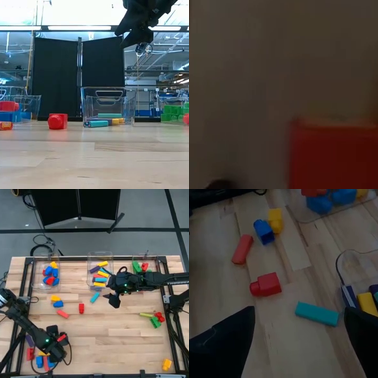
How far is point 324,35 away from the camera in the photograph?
0.089 metres

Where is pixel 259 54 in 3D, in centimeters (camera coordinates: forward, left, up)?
(9.0, 0.5, 0.8)

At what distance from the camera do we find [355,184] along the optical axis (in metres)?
0.083

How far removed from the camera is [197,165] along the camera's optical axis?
0.319 ft

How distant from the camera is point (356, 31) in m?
0.088

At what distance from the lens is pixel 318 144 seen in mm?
82

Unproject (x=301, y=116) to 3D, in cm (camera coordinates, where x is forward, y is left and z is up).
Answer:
(9.3, -0.4, -0.5)

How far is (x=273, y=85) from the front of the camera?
0.301 ft

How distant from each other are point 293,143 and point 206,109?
0.023 metres

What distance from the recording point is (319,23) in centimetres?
8.8

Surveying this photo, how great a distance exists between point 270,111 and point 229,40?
0.018 meters

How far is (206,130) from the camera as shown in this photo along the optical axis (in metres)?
0.095

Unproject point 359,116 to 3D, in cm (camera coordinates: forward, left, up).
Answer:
(9.2, -1.7, -0.5)

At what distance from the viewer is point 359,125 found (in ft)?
0.302

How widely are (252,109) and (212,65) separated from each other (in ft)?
0.043
